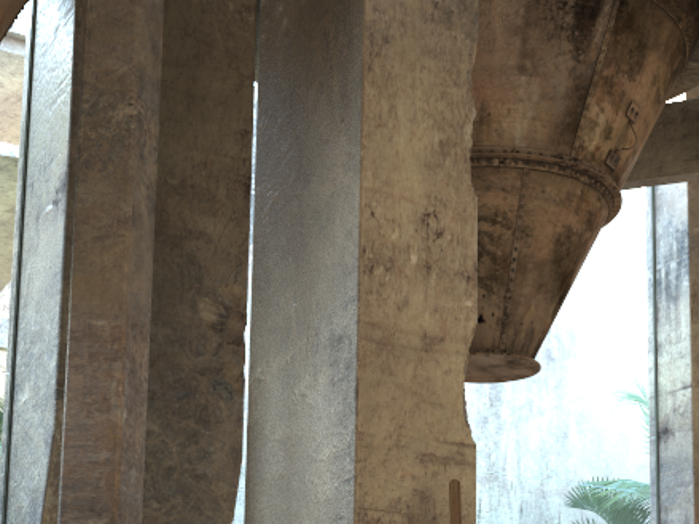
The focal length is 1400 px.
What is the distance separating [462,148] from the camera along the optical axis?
21.7ft

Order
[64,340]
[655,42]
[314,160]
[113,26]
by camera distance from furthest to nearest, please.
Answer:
1. [655,42]
2. [64,340]
3. [113,26]
4. [314,160]

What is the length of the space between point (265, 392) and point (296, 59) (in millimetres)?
1637

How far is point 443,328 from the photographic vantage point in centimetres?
630

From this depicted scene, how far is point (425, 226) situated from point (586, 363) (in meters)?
51.9

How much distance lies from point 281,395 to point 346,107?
1351mm

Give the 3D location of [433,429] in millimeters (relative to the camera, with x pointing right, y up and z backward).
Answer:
(372, -731, -6129)

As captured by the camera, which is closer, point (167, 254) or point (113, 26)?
point (113, 26)

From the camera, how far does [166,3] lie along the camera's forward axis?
1024 cm

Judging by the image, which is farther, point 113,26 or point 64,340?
point 64,340

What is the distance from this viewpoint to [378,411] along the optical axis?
6008 mm

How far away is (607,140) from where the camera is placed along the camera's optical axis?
9.97 meters

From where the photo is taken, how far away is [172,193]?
9.84m

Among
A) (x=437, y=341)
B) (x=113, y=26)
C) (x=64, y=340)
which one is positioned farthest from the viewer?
(x=64, y=340)

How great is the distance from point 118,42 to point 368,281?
2.28m

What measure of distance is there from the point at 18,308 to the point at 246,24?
8.60 feet

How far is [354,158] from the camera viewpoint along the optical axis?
638 centimetres

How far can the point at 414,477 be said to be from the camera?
6009 millimetres

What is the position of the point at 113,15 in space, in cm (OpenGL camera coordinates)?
(-124, 127, -766)

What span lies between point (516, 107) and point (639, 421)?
172 feet

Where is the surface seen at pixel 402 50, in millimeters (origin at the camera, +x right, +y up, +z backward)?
(237, 940, -6605)

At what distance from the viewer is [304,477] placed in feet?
20.5

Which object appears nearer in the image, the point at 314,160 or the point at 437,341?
the point at 437,341
